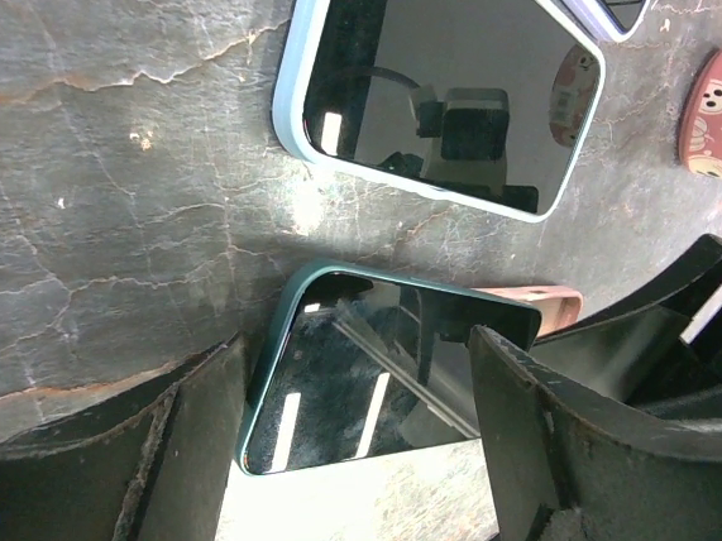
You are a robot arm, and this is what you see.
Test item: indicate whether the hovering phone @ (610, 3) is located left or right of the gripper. right
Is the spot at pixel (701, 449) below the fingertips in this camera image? yes
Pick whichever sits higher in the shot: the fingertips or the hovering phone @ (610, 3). the hovering phone @ (610, 3)
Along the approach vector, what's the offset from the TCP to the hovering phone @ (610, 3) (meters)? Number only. 0.131
